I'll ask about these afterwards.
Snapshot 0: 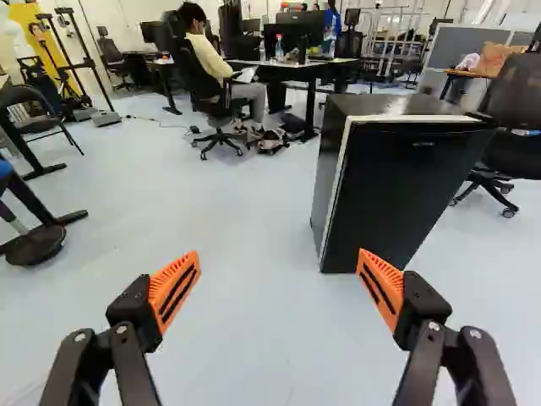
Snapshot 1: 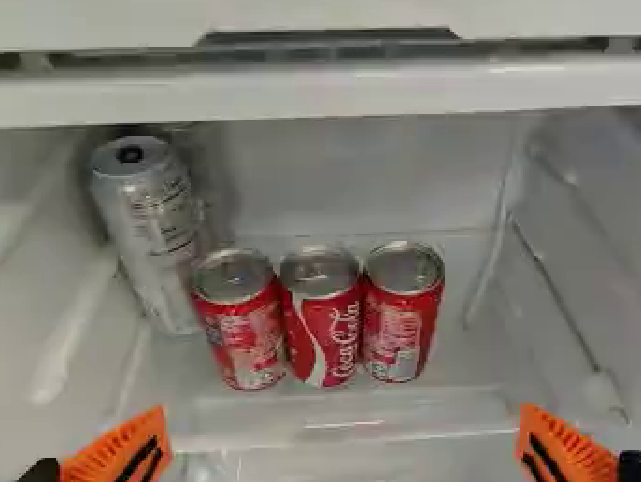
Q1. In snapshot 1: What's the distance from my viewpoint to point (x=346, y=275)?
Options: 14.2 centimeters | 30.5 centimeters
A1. 30.5 centimeters

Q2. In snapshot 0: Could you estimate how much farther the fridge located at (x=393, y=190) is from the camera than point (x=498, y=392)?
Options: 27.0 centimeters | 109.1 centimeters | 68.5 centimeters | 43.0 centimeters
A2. 68.5 centimeters

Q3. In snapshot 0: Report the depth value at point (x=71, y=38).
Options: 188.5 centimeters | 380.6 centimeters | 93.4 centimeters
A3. 380.6 centimeters

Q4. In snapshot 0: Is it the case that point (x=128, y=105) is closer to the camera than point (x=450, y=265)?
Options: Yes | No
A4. No

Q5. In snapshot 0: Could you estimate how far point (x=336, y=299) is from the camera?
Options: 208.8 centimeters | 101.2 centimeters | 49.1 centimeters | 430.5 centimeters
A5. 101.2 centimeters

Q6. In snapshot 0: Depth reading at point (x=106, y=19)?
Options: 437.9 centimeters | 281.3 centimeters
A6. 437.9 centimeters

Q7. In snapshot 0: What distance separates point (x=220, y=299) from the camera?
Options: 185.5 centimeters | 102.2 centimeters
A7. 102.2 centimeters

